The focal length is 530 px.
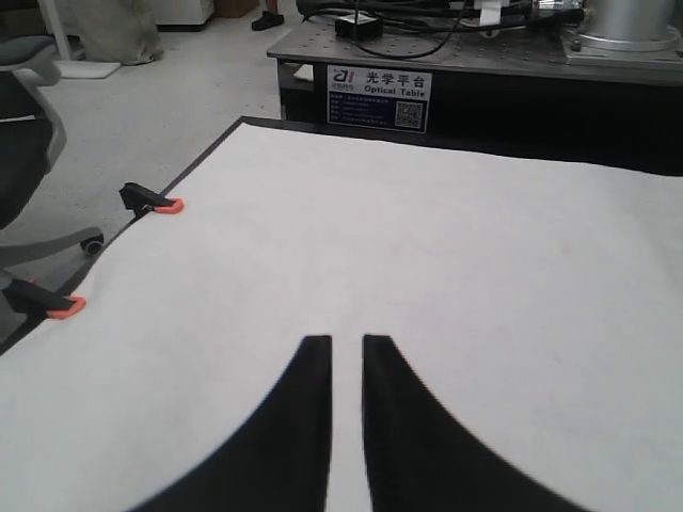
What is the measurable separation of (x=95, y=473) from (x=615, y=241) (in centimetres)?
35.9

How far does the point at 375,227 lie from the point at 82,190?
1.479 meters

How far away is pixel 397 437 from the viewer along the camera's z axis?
77 mm

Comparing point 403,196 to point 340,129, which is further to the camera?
point 340,129

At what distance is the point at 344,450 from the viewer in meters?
0.252

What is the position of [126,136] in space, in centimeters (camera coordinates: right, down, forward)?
(-79.1, -35.7, 194.6)

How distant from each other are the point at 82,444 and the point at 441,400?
178 millimetres

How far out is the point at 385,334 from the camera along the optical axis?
31.4 cm

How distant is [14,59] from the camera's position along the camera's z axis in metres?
0.786

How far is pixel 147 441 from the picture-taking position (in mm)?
258

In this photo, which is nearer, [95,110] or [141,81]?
[95,110]

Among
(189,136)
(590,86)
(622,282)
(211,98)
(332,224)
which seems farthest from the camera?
(211,98)

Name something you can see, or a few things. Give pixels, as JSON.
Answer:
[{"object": "office chair", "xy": [27, 128]}]

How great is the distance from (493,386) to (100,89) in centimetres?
247.6

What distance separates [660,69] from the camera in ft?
1.713

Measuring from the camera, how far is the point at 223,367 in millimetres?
295

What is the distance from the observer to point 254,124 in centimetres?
57.9

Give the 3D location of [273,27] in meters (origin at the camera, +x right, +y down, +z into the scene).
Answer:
(-0.410, -1.235, 3.171)
